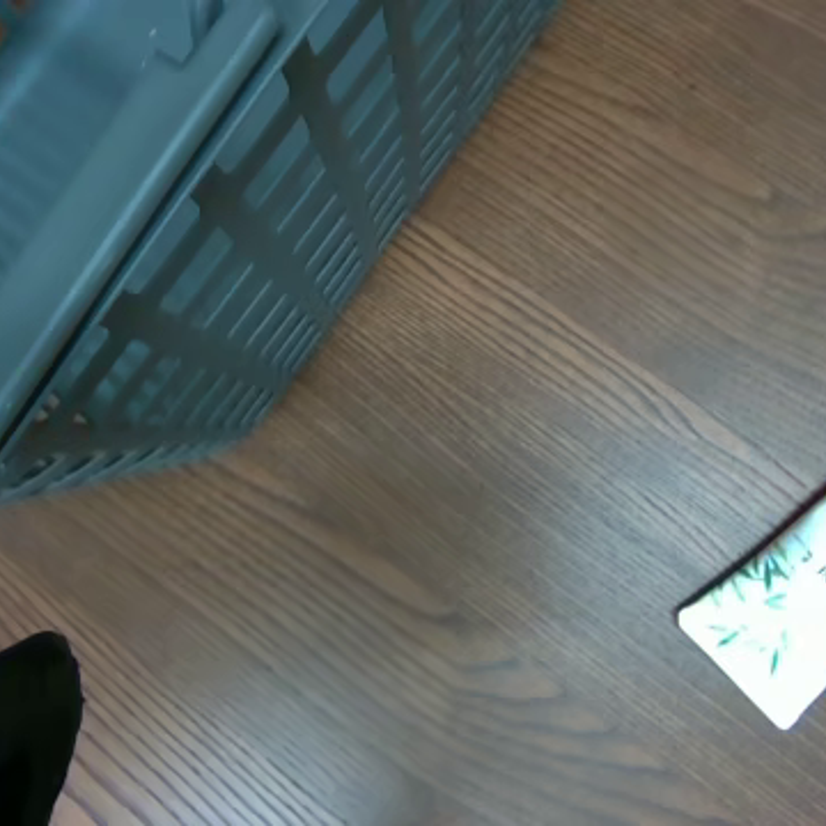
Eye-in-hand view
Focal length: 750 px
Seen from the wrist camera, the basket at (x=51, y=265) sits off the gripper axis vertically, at 3.6 cm up.
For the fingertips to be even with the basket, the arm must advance 6.6 cm.
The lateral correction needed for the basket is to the left.
